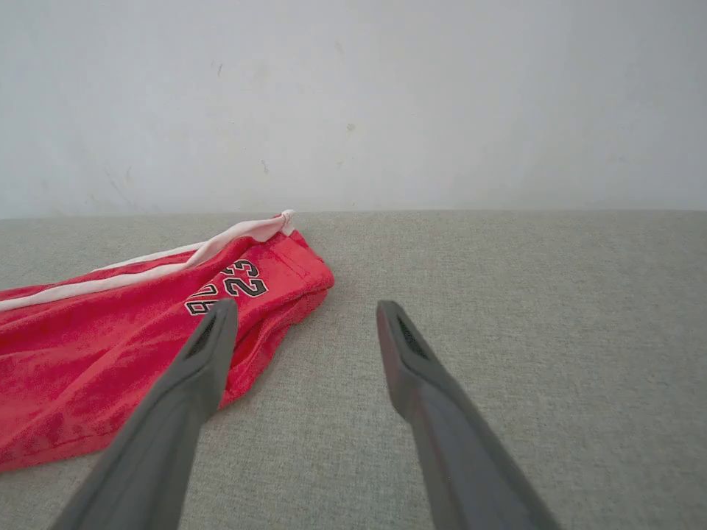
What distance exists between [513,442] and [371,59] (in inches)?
15.02

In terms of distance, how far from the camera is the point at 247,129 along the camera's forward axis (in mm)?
462

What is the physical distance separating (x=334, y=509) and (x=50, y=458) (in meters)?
0.15

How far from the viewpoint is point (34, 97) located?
0.45 meters

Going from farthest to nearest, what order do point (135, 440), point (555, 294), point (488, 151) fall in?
point (488, 151), point (555, 294), point (135, 440)

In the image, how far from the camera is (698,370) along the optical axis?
0.710ft

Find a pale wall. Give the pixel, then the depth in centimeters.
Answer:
[311,96], 42.8 centimeters

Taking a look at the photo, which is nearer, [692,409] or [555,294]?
[692,409]

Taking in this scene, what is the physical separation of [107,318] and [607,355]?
309mm

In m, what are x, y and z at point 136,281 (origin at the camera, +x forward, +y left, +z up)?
(0.240, 0.153, -0.012)

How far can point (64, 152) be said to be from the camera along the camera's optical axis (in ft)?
1.66

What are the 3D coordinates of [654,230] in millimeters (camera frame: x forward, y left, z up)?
(328, -250, 29)

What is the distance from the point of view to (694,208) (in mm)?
478

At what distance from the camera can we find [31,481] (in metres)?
0.16

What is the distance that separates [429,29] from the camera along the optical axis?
0.38 metres

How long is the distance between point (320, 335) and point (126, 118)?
0.45m

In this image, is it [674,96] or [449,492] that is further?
[674,96]

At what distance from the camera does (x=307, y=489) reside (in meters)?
0.17
